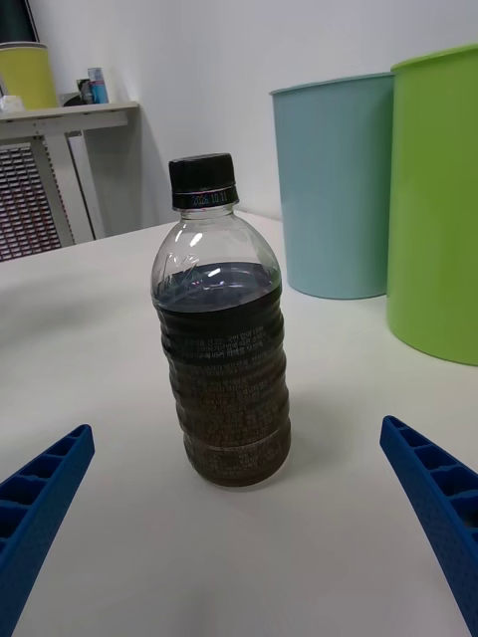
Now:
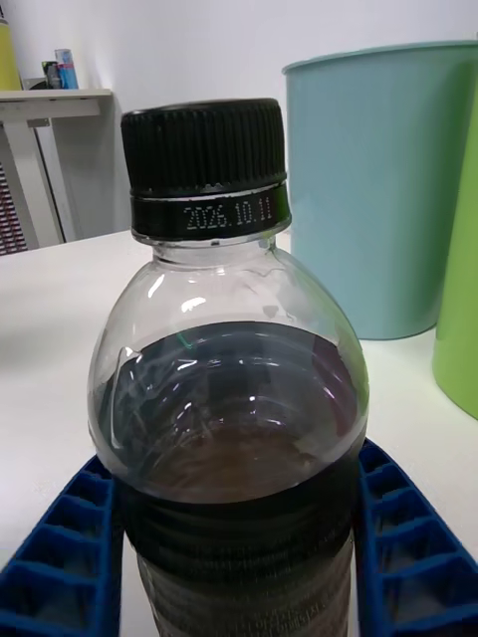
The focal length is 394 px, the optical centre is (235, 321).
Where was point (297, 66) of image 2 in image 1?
[279, 92]
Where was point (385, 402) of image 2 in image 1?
[345, 339]
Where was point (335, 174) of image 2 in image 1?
[308, 172]
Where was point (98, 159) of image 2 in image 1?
[126, 165]
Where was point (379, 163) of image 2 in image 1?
[339, 162]
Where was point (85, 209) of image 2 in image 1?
[114, 212]
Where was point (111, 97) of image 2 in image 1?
[137, 108]
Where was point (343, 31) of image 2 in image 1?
[331, 51]
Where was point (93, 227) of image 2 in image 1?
[122, 228]
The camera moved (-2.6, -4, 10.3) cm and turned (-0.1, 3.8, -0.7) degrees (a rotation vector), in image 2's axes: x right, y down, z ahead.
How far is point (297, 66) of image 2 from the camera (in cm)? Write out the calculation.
In image 1: (279, 92)
Lens distortion: too large to triangulate
Depth by eye ≈ 28.5 cm
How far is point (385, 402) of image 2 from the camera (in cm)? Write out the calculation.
In image 1: (345, 339)
Lens distortion: small
With the camera's turn undone = (345, 339) rotated by (0.1, -3.8, 0.7) degrees = (317, 339)
Disparity in x = 317 − 385 = -68 px
Pixels from centre = 317 − 235 = 82 px
Depth = (focal length × move right − pixels from centre × move ahead) ÷ disparity = (394 × (-2.6) − 82 × 10.3) ÷ (-68) = (-1024.4 − 844.6) ÷ (-68) = -1869 ÷ (-68) = 27.5 cm
